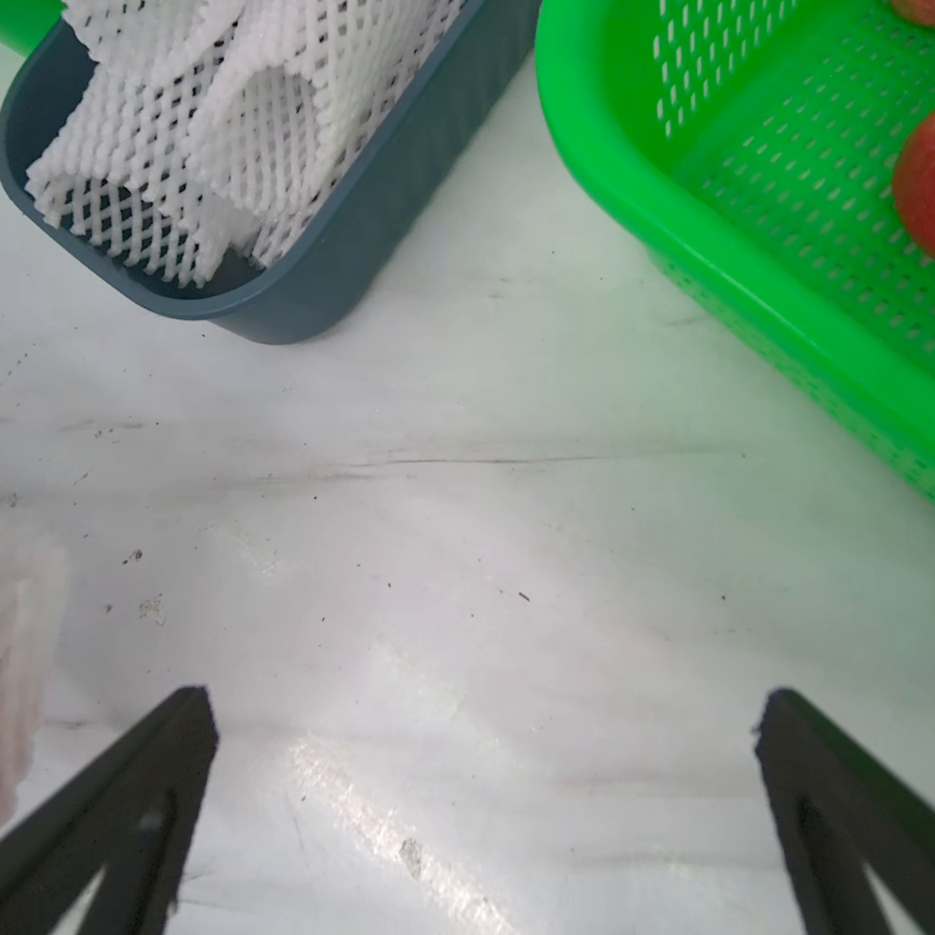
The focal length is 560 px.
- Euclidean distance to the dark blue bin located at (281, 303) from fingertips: 16 centimeters
